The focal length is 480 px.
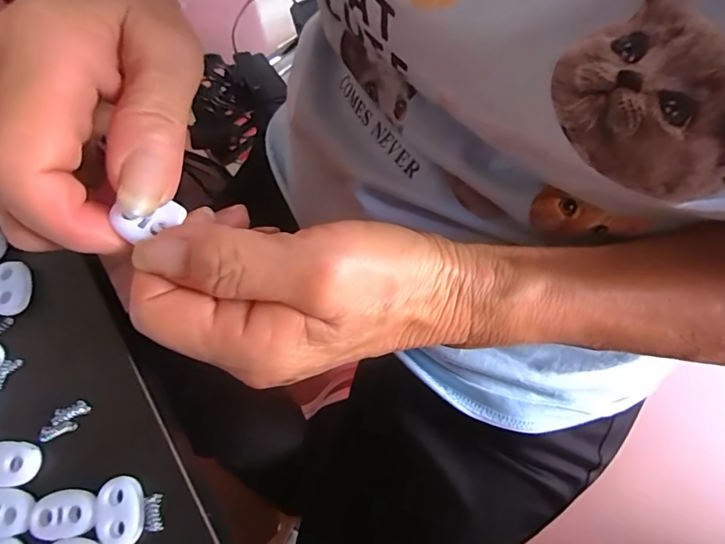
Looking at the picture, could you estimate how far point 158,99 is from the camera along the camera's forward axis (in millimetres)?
159

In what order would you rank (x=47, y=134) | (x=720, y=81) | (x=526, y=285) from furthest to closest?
1. (x=526, y=285)
2. (x=47, y=134)
3. (x=720, y=81)

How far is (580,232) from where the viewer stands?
8.03 inches

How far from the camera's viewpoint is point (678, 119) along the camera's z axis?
12.7cm

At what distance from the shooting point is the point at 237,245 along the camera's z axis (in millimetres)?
143

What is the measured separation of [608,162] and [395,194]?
0.10 meters

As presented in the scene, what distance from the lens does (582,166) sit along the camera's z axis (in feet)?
0.50

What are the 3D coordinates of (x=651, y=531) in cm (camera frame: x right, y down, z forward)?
(58.6, 52.7, 93.5)

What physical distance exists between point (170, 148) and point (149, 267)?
0.137 feet

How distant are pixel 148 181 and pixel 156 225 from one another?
15 millimetres

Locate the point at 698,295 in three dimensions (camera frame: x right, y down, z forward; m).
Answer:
(0.121, 0.009, 0.168)

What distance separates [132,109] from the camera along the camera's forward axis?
15.6 cm

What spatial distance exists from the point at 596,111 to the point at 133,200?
0.14 meters

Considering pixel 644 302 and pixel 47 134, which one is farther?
pixel 644 302

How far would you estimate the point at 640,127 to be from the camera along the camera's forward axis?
133 mm

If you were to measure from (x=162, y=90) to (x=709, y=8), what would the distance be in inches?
6.07

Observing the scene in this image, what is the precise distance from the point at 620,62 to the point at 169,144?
5.46 inches

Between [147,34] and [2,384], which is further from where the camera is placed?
[2,384]

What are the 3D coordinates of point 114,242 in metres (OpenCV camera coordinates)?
(-0.080, -0.009, 0.157)

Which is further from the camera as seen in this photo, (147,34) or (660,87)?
(147,34)

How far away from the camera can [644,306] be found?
171 mm

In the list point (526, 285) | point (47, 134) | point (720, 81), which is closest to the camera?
point (720, 81)

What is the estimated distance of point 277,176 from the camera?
1.130ft
